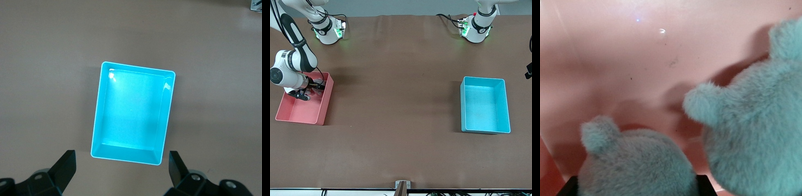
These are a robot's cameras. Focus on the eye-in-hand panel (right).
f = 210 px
**Question:** distance from fingertips to the grey plush toy at (636,182)?
**Answer:** 2.0in.

